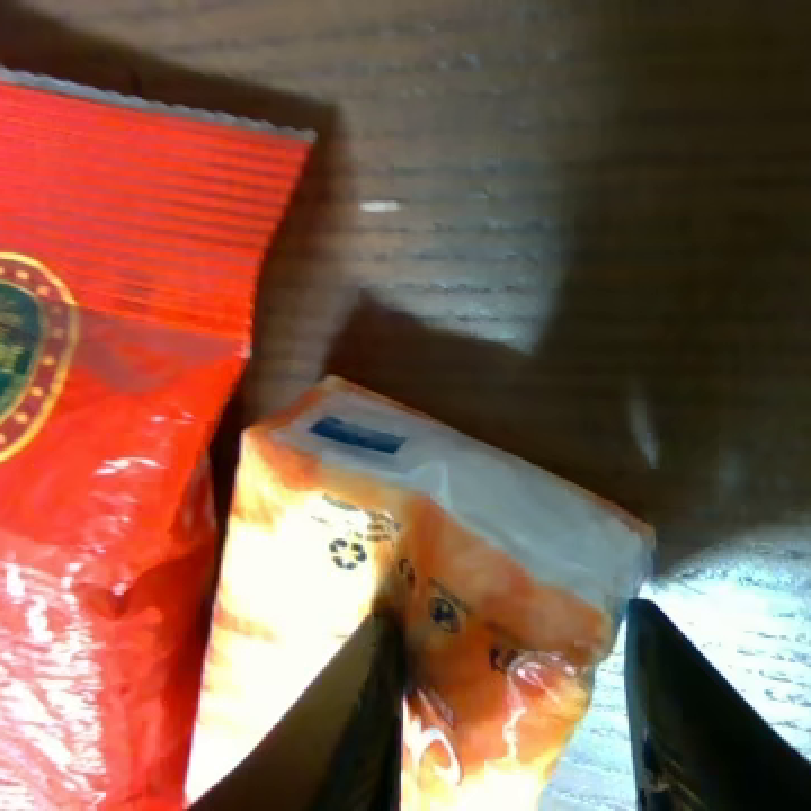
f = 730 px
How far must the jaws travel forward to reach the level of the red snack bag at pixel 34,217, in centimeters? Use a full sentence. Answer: Ignoring sideways offset, the red snack bag at pixel 34,217 is ahead of the fingertips along the gripper's axis by 2.0 centimeters.
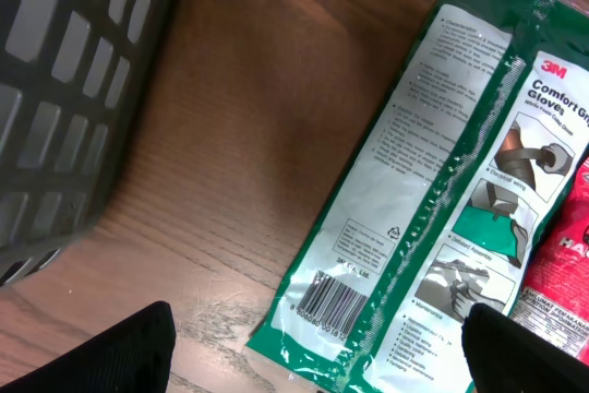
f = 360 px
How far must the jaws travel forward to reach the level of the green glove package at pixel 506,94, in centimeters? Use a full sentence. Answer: Ignoring sideways offset, the green glove package at pixel 506,94 is ahead of the fingertips along the gripper's axis by 16.0 centimeters.
